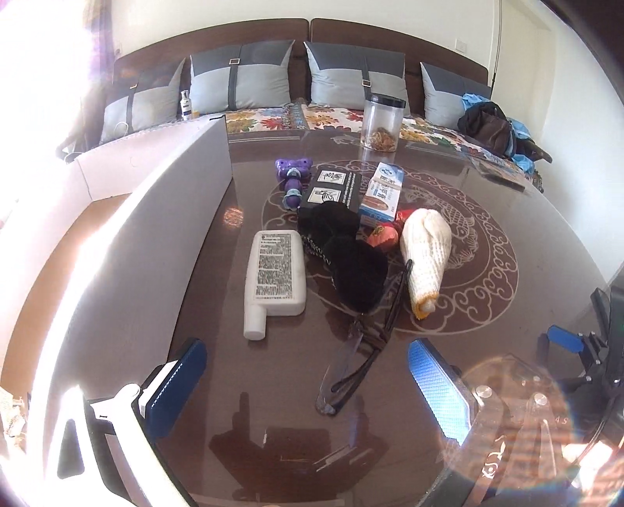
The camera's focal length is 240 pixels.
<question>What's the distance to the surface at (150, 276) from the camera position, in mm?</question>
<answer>Approximately 140 millimetres.</answer>
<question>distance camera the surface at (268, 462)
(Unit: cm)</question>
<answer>11.6 centimetres.</answer>
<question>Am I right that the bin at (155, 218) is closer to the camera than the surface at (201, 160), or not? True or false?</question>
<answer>True</answer>
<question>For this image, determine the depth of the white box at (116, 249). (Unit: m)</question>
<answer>I'd say 0.102 metres.</answer>
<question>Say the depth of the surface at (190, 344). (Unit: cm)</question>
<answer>Estimated at 9.8 centimetres.</answer>
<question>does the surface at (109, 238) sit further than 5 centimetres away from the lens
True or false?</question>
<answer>True</answer>
